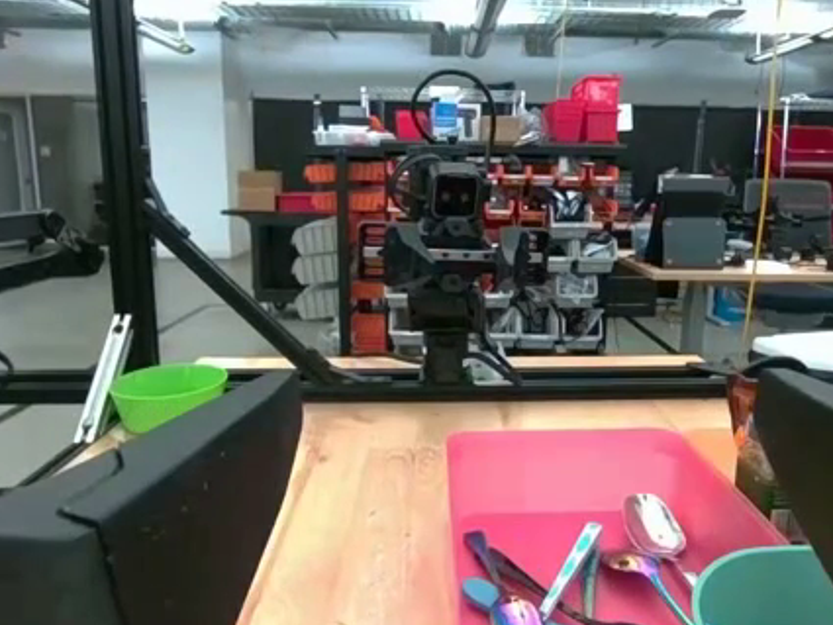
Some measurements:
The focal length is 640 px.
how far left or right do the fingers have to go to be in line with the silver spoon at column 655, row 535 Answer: About 124 millimetres to the right.
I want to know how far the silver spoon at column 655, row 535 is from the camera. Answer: 450 millimetres from the camera.
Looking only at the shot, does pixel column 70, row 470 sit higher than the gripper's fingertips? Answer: No.
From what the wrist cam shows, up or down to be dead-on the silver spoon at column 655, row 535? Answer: Move down in the image.
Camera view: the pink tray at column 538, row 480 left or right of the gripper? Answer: From what I can see, right.
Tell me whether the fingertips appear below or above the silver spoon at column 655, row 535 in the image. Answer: The fingertips appear above the silver spoon at column 655, row 535 in the image.
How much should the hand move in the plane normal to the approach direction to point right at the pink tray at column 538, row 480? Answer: Move 46 millimetres to the right and 268 millimetres down.
